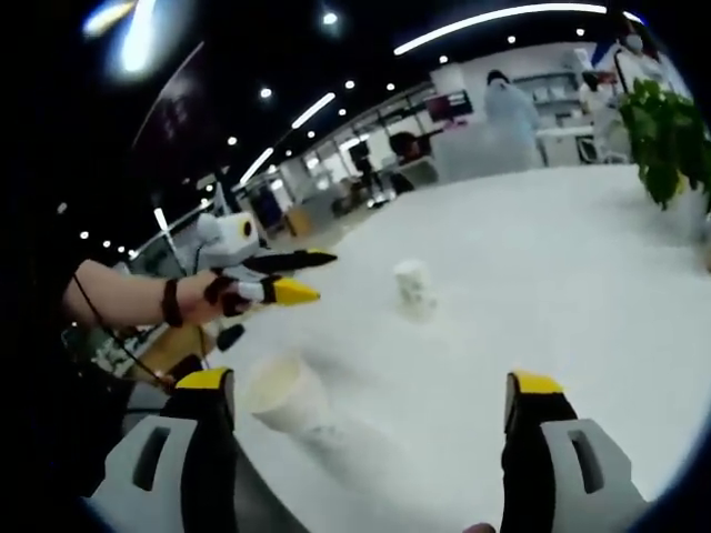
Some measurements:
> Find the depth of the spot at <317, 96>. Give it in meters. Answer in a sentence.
The depth of the spot at <317, 96> is 3.46 m.
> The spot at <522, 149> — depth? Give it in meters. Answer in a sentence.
The spot at <522, 149> lies at roughly 0.80 m from the camera.
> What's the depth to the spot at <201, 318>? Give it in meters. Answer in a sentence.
From the look of it, the spot at <201, 318> is 0.27 m from the camera.
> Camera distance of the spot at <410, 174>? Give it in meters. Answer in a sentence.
The spot at <410, 174> lies at roughly 2.03 m from the camera.
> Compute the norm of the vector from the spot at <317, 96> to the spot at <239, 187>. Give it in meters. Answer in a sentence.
Going straight from the spot at <317, 96> to the spot at <239, 187> covers 2.97 m.
